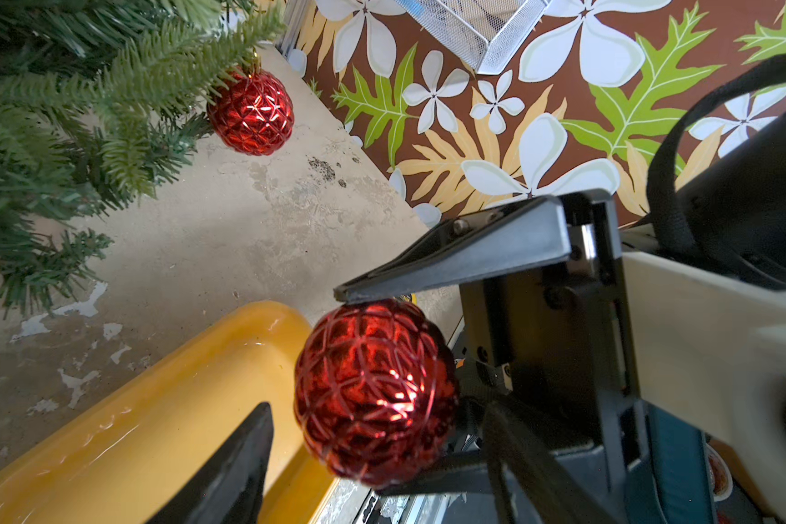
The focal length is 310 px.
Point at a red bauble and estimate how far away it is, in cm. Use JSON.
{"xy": [251, 115], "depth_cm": 19.6}
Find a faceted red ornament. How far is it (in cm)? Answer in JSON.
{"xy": [375, 367], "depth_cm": 9.5}
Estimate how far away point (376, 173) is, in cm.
67.8
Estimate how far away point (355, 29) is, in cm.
68.7
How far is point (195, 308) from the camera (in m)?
0.326
